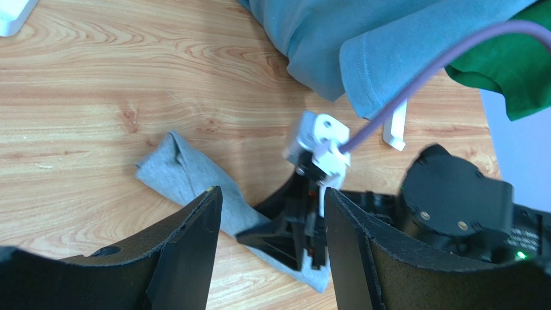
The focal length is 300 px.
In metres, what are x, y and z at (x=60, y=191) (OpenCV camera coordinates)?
(-0.205, 0.035, 0.283)

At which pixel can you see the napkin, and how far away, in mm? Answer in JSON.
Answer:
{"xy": [182, 170], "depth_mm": 313}

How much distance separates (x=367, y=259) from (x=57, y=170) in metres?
0.311

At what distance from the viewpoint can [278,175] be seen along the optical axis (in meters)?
0.406

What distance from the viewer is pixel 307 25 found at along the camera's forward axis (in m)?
0.323

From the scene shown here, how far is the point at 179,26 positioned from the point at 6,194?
10.05 inches

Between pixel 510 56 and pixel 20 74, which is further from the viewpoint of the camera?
pixel 510 56

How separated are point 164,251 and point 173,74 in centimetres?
32.7

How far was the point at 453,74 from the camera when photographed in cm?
36.1

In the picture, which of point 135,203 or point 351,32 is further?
point 135,203

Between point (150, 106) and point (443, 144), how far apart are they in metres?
0.555

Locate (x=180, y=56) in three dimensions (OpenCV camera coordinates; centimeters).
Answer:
(-11.7, -12.2, 36.9)

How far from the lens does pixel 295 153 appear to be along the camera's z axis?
0.235 meters

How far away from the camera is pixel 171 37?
368 mm

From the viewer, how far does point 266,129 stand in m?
0.410

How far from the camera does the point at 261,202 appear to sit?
348 millimetres

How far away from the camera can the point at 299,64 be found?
359 mm

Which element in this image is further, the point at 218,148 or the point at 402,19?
the point at 218,148
